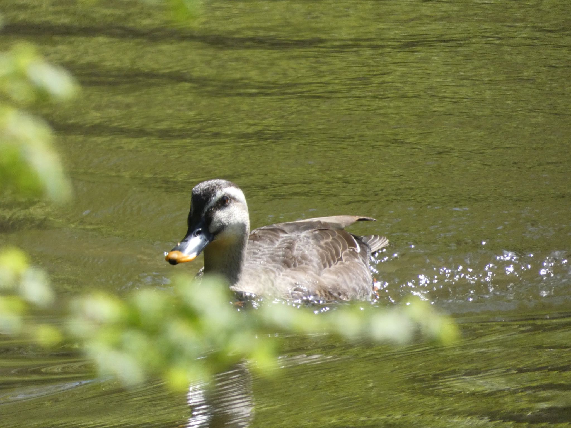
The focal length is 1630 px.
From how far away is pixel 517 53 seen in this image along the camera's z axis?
77.7ft

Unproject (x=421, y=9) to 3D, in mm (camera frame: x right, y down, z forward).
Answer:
(2243, -3357, 26859)

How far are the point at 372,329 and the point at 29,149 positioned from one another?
47.2 inches

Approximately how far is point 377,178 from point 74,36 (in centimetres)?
980

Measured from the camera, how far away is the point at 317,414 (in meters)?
7.78

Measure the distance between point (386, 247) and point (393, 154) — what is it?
2.85 m

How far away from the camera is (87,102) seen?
74.4ft

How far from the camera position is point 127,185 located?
18.7 m

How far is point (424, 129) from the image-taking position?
20359mm

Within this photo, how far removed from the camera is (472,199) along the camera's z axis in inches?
693

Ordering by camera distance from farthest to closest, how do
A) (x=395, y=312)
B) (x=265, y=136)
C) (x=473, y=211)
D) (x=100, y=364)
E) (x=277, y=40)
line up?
(x=277, y=40)
(x=265, y=136)
(x=473, y=211)
(x=395, y=312)
(x=100, y=364)

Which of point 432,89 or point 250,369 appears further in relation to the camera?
point 432,89

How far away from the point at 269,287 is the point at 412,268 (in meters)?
2.07

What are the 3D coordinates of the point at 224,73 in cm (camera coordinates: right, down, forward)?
(-90, -206, 2392)

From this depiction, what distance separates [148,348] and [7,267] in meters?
0.67

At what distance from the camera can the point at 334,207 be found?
1770cm

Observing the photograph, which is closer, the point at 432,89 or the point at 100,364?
the point at 100,364

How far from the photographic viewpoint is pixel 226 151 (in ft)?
64.6

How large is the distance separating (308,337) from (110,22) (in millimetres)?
17516

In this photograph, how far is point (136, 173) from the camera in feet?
62.8

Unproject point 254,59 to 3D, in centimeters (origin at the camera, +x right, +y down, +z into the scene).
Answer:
(-46, -232, 2445)

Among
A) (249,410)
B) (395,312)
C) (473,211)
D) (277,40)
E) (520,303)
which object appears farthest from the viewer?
(277,40)

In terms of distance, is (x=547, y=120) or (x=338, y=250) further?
(x=547, y=120)
